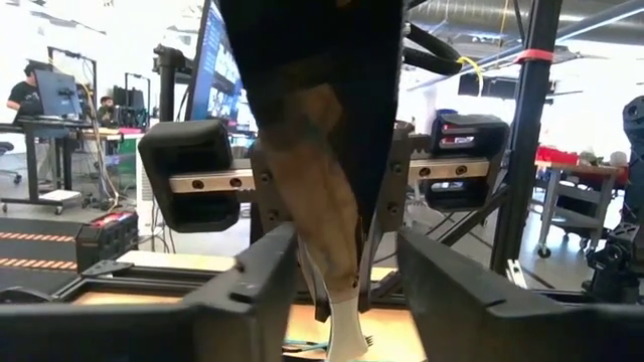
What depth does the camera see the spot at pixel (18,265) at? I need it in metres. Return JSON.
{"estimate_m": 2.19}

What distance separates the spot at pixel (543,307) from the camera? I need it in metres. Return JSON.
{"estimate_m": 0.06}

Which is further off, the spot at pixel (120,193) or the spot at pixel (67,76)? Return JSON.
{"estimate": "spot at pixel (120,193)"}

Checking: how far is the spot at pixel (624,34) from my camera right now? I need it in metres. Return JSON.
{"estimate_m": 3.45}

